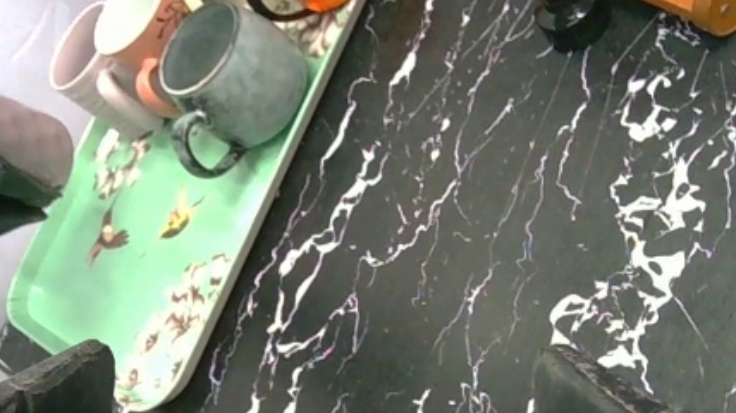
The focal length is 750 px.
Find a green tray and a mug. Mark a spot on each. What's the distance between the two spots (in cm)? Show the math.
Green tray: pixel (131, 289), depth ≈ 63.5 cm
Mug: pixel (233, 66), depth ≈ 51.5 cm
Difference across the image ≈ 19.0 cm
Depth difference = 63.5 - 51.5 = 12.0 cm
Distance = √(difference across the image² + depth difference²) = √(19.0² + 12.0²) = 22.5 cm
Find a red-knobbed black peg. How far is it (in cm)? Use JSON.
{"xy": [573, 12], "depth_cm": 43.5}
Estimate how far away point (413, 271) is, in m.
0.47
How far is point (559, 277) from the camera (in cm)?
40.4
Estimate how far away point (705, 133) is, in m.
0.38
